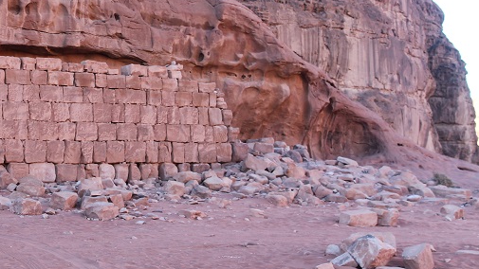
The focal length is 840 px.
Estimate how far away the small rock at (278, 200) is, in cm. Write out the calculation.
Edges: (265, 198), (289, 201)
Physical size ~ 40.2 cm
Size in pixels = sqrt((289 - 265)**2 + (201 - 198)**2) = 24 px
Depth = focal length * physical size / size in pixels = 840 * 40.2 / 24 = 1407.0 cm
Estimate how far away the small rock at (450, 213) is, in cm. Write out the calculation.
Edges: (439, 212), (463, 212)
Physical size ~ 38.0 cm
Size in pixels = 463 - 439 = 24 px
Depth = focal length * physical size / size in pixels = 840 * 38.0 / 24 = 1330.0 cm
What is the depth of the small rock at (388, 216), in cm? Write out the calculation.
Edges: (377, 215), (399, 215)
Physical size ~ 32.0 cm
Size in pixels = 399 - 377 = 22 px
Depth = focal length * physical size / size in pixels = 840 * 32.0 / 22 = 1221.8 cm
